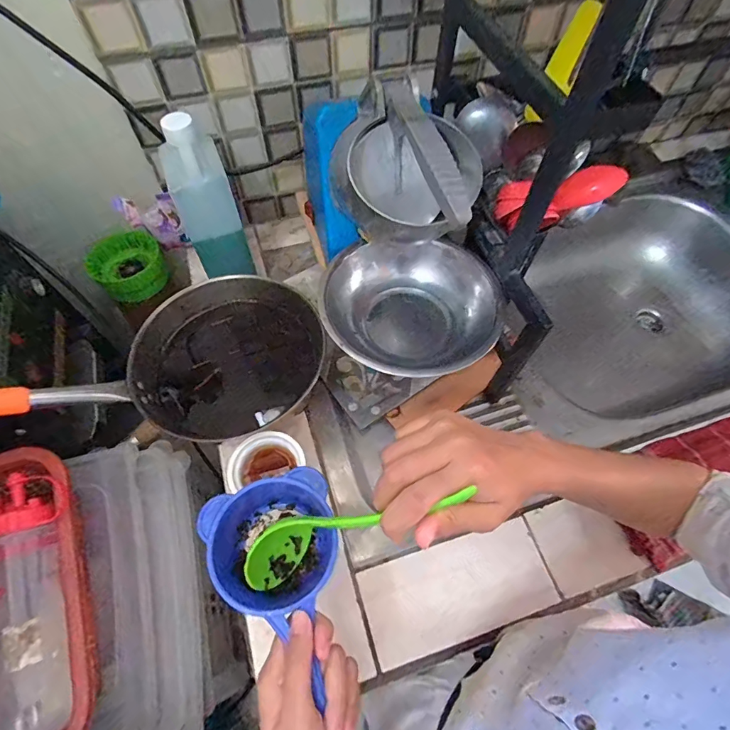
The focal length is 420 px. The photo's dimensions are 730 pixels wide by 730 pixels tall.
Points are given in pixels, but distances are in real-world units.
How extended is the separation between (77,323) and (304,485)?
48.7cm

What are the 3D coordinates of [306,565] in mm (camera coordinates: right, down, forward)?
(-45, 155, 326)

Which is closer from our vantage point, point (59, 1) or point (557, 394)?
point (59, 1)

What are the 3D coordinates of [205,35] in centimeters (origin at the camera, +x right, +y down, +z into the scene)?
(-16.9, -35.1, 44.7)

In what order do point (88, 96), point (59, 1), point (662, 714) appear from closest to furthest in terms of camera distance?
point (662, 714)
point (59, 1)
point (88, 96)

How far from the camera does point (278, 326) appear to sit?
50.0 centimetres

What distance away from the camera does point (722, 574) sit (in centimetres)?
29.5

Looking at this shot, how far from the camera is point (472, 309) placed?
451 millimetres

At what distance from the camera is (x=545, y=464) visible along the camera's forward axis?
0.29 meters

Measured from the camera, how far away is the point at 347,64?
509 millimetres

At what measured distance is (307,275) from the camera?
24.05 inches

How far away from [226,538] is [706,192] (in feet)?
3.13

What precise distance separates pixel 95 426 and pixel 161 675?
295mm

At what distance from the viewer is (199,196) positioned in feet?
1.49

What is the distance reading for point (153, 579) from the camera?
44.1 centimetres

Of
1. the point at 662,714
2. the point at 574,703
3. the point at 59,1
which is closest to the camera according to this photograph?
the point at 662,714

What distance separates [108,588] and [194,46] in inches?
22.59

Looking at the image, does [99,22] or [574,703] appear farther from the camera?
[99,22]

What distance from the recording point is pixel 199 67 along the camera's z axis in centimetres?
47.0

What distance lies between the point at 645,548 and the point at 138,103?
28.99 inches

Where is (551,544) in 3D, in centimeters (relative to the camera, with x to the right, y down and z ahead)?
(19.8, 19.0, 44.6)

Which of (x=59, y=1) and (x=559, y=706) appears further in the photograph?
(x=59, y=1)

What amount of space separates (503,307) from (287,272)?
0.33 metres
